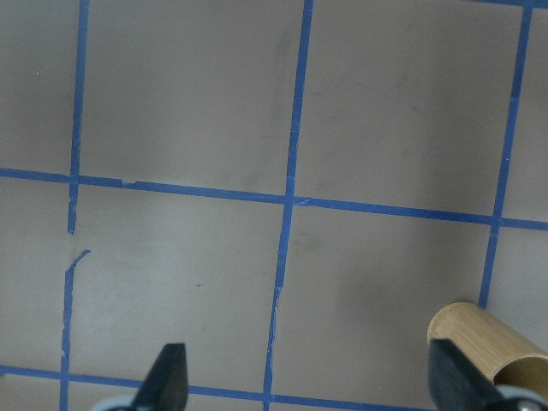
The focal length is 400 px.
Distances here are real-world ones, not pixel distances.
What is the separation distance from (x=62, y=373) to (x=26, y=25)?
15.93 inches

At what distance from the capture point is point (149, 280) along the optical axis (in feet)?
1.525

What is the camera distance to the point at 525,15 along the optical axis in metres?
0.427

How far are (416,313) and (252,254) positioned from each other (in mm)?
204

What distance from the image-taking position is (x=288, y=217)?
0.455m

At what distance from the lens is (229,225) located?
1.498ft

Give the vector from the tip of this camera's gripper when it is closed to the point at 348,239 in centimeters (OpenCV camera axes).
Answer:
(7.1, -1.9, 29.6)

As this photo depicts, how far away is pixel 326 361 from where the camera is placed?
1.551 feet

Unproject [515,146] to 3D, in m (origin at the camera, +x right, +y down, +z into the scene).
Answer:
(0.268, -0.065, 0.443)

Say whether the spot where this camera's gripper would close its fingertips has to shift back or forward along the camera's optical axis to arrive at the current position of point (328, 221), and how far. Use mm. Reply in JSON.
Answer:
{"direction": "forward", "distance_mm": 294}

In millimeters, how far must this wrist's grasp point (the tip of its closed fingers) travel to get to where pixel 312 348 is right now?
332

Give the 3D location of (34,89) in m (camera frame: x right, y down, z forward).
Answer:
(-0.269, -0.130, 0.442)

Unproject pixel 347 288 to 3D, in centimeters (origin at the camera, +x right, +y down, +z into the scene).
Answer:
(8.3, 9.6, 46.3)

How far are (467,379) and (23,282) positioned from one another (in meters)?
0.499

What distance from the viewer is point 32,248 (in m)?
0.462

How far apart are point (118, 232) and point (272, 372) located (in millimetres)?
245

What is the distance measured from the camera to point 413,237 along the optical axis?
45.5 cm

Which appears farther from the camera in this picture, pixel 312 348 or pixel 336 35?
pixel 312 348

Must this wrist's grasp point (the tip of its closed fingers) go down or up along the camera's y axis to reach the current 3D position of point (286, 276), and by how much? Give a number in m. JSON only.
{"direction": "down", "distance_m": 0.025}

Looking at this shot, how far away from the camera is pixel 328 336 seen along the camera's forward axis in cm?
46.9

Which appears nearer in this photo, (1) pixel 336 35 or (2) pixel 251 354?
(1) pixel 336 35

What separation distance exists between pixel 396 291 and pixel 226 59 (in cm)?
32.5

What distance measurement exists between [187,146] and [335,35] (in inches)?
7.99

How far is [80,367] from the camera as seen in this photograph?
47.8 cm
